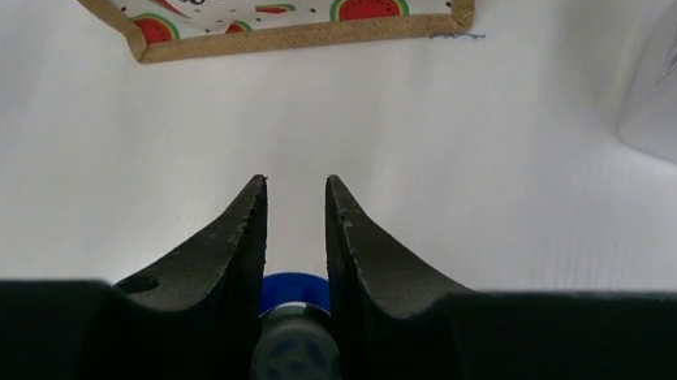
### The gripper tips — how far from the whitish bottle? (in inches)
6.5

